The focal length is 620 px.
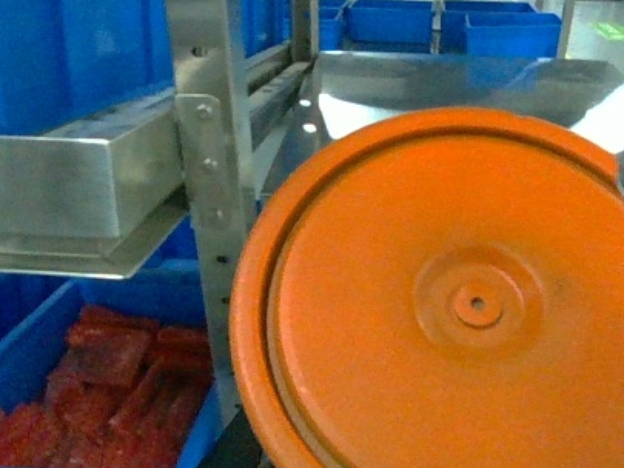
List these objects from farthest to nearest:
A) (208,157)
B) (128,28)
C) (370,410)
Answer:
1. (128,28)
2. (208,157)
3. (370,410)

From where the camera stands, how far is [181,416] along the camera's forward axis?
0.900 meters

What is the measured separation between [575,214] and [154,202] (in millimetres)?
450

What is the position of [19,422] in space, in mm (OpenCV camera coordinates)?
(-386, 251, 842)

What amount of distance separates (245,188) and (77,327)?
2.062 ft

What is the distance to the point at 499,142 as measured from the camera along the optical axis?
65mm

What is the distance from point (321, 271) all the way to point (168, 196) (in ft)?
1.701

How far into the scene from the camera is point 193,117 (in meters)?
0.526

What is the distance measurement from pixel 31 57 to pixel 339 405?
485mm

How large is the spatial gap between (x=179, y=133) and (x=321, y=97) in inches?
17.51

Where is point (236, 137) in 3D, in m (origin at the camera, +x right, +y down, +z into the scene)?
(-0.064, -0.082, 0.538)

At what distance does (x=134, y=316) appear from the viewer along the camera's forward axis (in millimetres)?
1095

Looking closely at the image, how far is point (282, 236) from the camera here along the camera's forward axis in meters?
0.067

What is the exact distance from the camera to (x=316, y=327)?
0.065 meters

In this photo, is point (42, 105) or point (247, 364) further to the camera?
point (42, 105)

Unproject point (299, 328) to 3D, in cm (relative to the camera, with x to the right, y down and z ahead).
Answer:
(-0.1, 1.0, 6.6)

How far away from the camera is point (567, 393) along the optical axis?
6.4 cm

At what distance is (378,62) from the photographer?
3.661 feet

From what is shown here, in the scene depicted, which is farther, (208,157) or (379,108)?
(379,108)

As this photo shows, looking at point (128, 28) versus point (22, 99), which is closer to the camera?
point (22, 99)

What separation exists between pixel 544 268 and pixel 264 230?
0.030m

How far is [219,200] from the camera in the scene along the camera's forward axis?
1.854 ft

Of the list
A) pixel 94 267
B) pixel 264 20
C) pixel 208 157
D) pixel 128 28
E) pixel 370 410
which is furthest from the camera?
pixel 264 20
